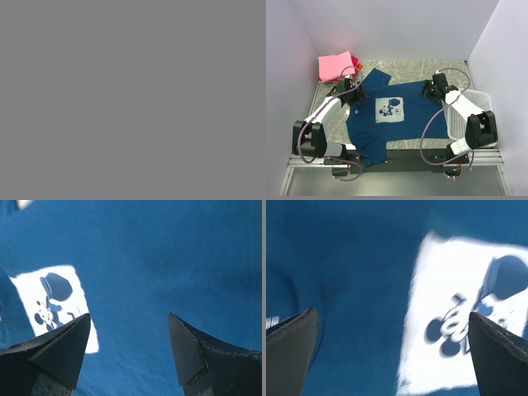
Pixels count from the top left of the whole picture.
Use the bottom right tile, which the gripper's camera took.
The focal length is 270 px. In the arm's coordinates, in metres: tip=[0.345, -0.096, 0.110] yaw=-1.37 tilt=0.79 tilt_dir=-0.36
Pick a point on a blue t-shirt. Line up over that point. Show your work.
Blue t-shirt: at (355, 241)
Going straight down, the gripper lands at: (344, 281)
Offset right in the picture ≈ 0.011 m
Offset up in the picture ≈ 0.033 m
Picture right, in the arm's axes = (cos(yaw), sin(yaw)) = (cos(-1.37), sin(-1.37)) = (0.199, -0.980)
Picture up, in the arm's axes = (-sin(yaw), cos(yaw)) = (0.980, 0.199)
Move = offset right × picture right + offset up × picture up = 0.011 × (0.199, -0.980) + 0.033 × (0.980, 0.199) = (0.035, -0.004) m
Target = tip + move = (0.345, -0.096) + (0.035, -0.004) = (0.380, -0.100) m
Distance to move = √(0.035² + (-0.004)²) = 0.035 m
Already lined up (within 0.02 m)? 0.035 ≥ 0.02, so no
